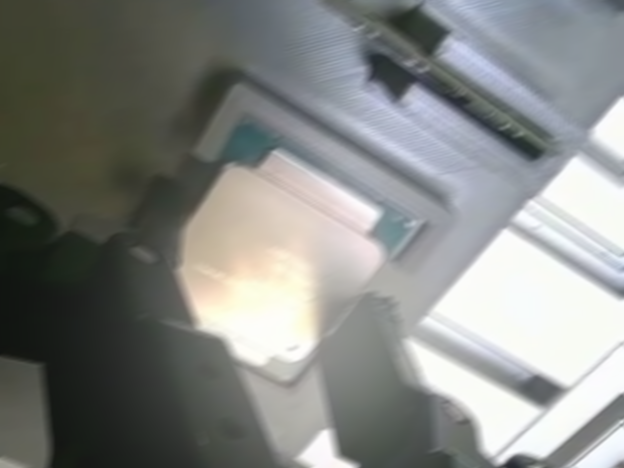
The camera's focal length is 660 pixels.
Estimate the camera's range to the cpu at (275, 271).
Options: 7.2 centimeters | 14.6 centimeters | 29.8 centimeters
14.6 centimeters
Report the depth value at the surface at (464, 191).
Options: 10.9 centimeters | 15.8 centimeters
15.8 centimeters
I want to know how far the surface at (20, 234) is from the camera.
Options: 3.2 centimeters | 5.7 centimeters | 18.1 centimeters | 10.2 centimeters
10.2 centimeters
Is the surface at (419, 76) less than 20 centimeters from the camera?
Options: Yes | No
Yes
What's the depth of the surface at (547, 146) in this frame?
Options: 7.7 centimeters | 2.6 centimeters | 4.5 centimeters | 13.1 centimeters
13.1 centimeters
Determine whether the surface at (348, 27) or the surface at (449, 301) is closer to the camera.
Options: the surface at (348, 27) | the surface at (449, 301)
the surface at (348, 27)
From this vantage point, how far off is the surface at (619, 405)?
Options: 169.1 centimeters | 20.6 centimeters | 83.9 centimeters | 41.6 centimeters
20.6 centimeters
